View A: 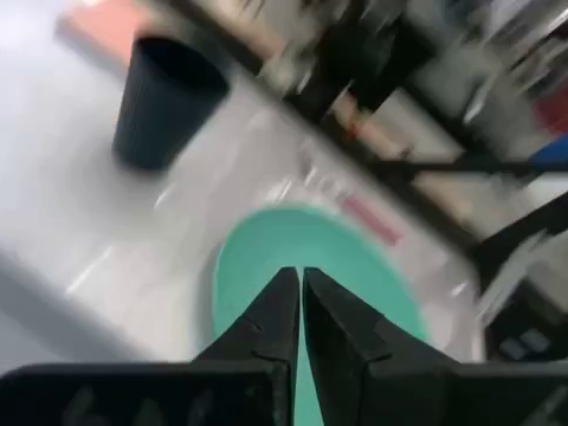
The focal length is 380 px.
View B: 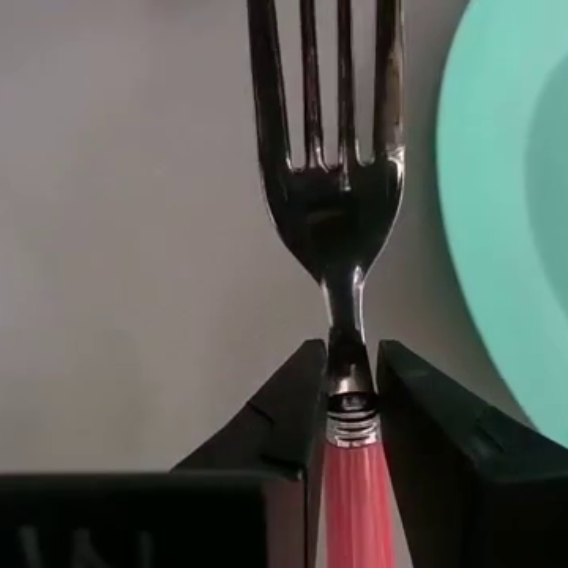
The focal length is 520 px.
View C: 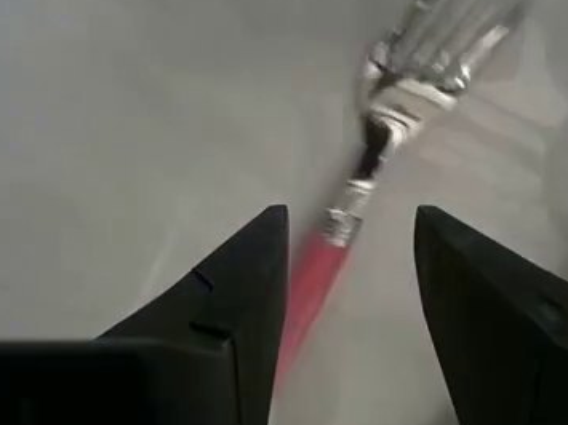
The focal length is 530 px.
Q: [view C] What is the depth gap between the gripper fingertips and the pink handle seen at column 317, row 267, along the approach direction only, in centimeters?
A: ~5.9 cm
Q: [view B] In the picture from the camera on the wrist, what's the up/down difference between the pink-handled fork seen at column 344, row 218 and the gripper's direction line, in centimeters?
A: up by 3.2 cm
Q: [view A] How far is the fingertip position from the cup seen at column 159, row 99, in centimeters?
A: ~21.7 cm
